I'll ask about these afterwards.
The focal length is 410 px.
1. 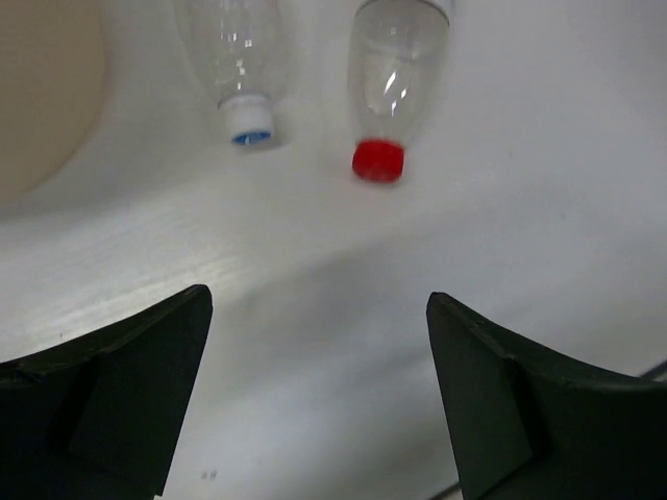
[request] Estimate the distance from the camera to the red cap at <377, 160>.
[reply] 0.244 m
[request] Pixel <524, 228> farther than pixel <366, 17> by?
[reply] 0.057 m
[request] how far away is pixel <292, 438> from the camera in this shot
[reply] 0.265 m
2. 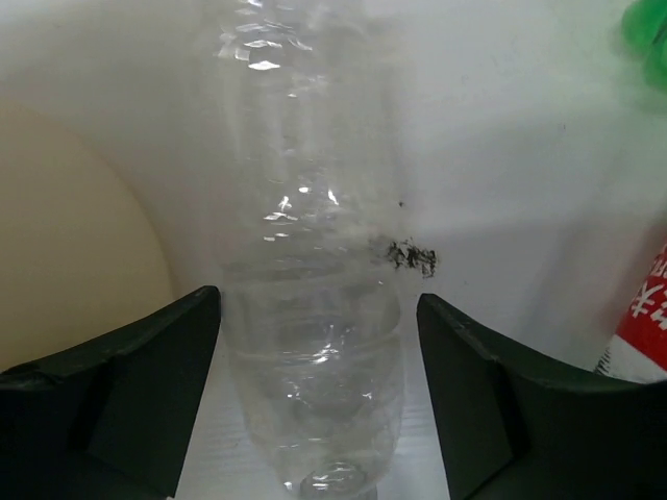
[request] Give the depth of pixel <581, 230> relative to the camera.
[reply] 0.161 m
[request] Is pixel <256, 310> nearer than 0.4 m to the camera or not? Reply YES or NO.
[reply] YES
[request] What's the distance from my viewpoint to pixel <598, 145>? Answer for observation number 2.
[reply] 0.158 m
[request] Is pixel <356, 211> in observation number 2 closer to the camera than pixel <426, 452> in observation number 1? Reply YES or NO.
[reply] YES
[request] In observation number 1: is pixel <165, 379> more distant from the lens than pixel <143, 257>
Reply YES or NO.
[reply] NO
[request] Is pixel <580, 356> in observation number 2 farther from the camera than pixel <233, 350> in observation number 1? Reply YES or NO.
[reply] NO
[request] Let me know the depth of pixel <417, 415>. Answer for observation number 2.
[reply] 0.179 m
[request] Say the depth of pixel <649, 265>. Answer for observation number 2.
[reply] 0.158 m
